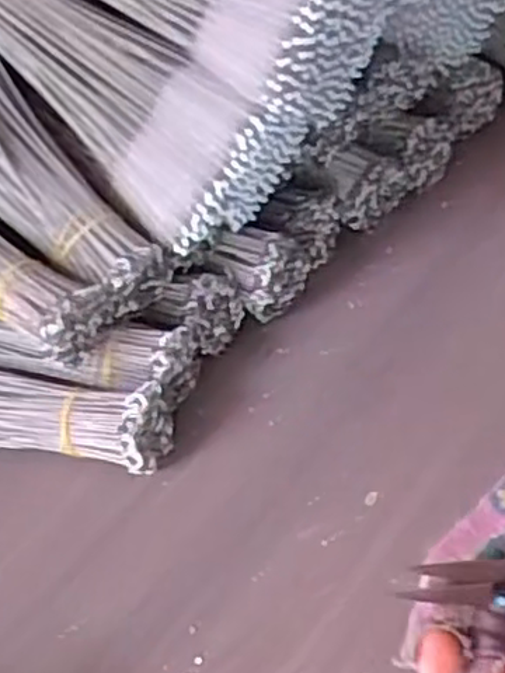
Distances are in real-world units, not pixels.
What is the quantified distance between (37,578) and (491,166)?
0.414 metres

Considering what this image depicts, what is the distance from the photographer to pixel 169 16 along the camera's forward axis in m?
0.505

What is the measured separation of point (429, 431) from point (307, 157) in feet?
0.714

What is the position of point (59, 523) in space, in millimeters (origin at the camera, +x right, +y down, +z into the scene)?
(-98, 96, 447)

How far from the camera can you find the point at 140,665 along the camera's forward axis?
375 millimetres

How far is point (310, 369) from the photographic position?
0.510 m

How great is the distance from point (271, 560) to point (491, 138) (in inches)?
15.20

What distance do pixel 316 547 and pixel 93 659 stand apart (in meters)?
0.114

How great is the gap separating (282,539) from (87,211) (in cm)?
20.9

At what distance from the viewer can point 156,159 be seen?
488 millimetres

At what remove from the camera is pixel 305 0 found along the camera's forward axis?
1.478 ft

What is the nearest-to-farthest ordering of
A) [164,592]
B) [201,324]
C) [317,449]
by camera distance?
[164,592] < [317,449] < [201,324]

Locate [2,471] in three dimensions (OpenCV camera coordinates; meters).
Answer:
(-0.135, 0.074, 0.483)

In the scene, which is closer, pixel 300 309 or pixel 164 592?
pixel 164 592

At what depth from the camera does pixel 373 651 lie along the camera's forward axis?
0.357m

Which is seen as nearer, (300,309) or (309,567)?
(309,567)

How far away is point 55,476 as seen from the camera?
47.1cm

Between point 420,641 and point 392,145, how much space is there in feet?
1.264

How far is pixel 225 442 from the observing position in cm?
47.9

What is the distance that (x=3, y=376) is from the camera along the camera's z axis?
497 mm

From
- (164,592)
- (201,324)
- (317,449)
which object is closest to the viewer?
(164,592)

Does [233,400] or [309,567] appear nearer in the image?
[309,567]

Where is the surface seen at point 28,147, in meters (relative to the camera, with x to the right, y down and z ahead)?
(-0.123, -0.100, 0.528)
